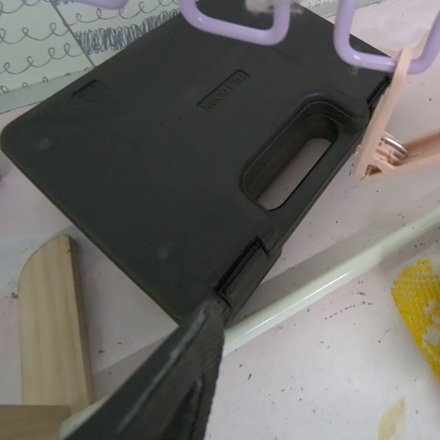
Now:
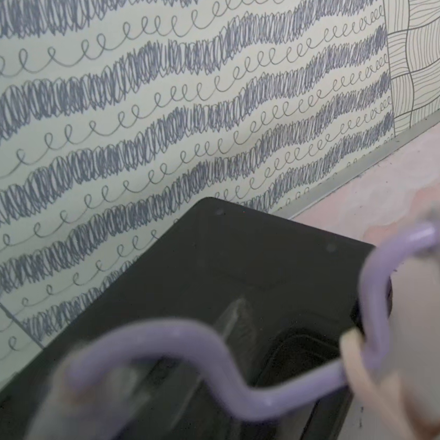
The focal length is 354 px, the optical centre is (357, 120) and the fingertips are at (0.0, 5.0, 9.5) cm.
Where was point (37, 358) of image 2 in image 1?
[90, 70]
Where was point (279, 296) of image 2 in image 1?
[310, 72]
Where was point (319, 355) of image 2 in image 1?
[335, 121]
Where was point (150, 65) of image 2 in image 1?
out of view
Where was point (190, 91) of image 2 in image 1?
out of view
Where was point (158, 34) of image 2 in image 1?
out of view
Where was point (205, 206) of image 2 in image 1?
out of view
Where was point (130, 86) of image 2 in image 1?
out of view
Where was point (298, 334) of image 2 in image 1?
[324, 101]
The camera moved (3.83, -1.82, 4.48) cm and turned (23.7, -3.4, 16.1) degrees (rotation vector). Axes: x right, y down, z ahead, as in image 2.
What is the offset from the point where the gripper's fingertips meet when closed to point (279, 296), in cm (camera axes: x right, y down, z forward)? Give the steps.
Same point in image 1: (310, 72)
Lens distortion: small, but non-square pixels can throw off triangulation
Depth: about 22.9 cm
Right of the camera: about -5.0 cm
Down from the camera: about 10.7 cm
From the fingertips = (right, down, depth) - fingertips = (-5.0, 10.7, 22.9) - (0.0, 5.0, 9.5) = (-5.0, 5.7, 13.4) cm
Would closing now pinch that exact spot? no
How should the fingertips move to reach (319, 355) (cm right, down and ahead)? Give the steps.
Same point in image 1: (335, 121)
Lens distortion: small, but non-square pixels can throw off triangulation
Depth: about 21.3 cm
Right of the camera: about -2.3 cm
Down from the camera: about 13.3 cm
From the fingertips = (right, down, depth) - fingertips = (-2.3, 13.3, 21.3) - (0.0, 5.0, 9.5) = (-2.3, 8.3, 11.8) cm
Would closing now pinch that exact spot? no
